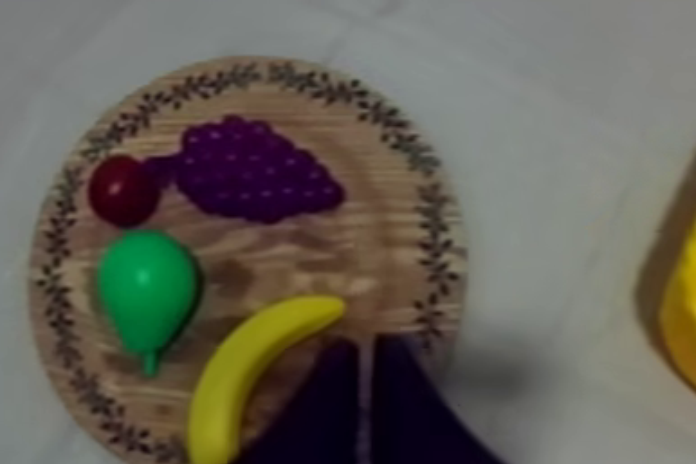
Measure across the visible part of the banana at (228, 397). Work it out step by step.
Physical size ~ 12.0 cm
Edge pixels: (187, 453), (306, 296)
Size in the image = sqrt((306 - 187)**2 + (453 - 296)**2) = 197 px
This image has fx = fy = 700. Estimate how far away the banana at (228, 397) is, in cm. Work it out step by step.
Depth = focal length * physical size / size in the image = 700 * 12.0 / 197 = 42.6 cm
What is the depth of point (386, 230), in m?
0.463
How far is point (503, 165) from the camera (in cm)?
48.7
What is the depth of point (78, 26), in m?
0.527
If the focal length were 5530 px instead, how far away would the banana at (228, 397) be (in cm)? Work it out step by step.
Depth = focal length * physical size / size in the image = 5530 * 12.0 / 197 = 336.9 cm
